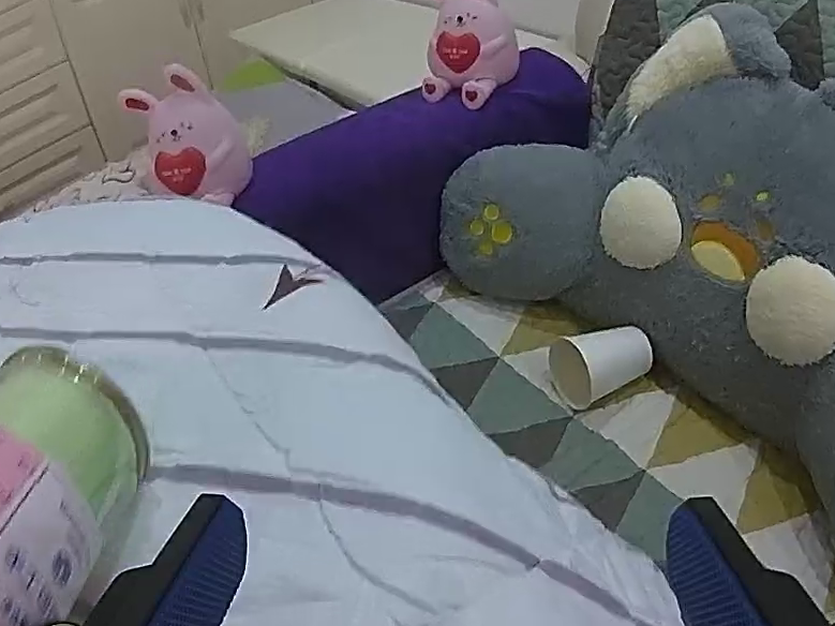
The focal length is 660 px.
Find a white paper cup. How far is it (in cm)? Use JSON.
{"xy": [585, 367], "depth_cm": 61.8}
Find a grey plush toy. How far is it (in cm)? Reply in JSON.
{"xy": [783, 232], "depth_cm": 51.4}
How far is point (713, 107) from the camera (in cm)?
57.0
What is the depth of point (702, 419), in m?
0.620
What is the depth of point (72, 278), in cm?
32.7
